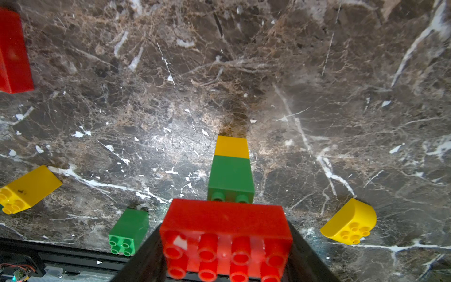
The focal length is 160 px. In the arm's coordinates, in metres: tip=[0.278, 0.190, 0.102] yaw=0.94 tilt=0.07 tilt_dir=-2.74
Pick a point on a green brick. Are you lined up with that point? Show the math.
Green brick: at (231, 182)
Spot straight below the gripper: (225, 230)
Error right in the image ≈ 0.002 m
Error up in the image ≈ 0.015 m
Image right, in the arm's axes = (cos(yaw), sin(yaw)) = (cos(0.94), sin(0.94)) = (0.590, 0.808)
Image up, in the arm's axes = (-sin(yaw), cos(yaw)) = (-0.808, 0.590)
Move = error right × image right + error up × image up = 0.002 × (0.590, 0.808) + 0.015 × (-0.808, 0.590) = (-0.011, 0.010) m
Goal = tip + move = (0.278, 0.190) + (-0.011, 0.010) = (0.267, 0.200) m
Distance to move = √((-0.011)² + 0.010²) = 0.015 m
Lined up (within 0.02 m)? 0.015 < 0.02, so yes
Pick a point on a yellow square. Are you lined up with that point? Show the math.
Yellow square: at (231, 146)
Spot straight below the gripper: (225, 230)
Error right in the image ≈ 0.000 m
Error up in the image ≈ 0.017 m
Image right, in the arm's axes = (cos(yaw), sin(yaw)) = (cos(0.94), sin(0.94)) = (0.590, 0.808)
Image up, in the arm's axes = (-sin(yaw), cos(yaw)) = (-0.808, 0.590)
Move = error right × image right + error up × image up = 0.000 × (0.590, 0.808) + 0.017 × (-0.808, 0.590) = (-0.014, 0.010) m
Goal = tip + move = (0.278, 0.190) + (-0.014, 0.010) = (0.264, 0.200) m
Distance to move = √((-0.014)² + 0.010²) = 0.017 m
Lined up (within 0.02 m)? 0.017 < 0.02, so yes
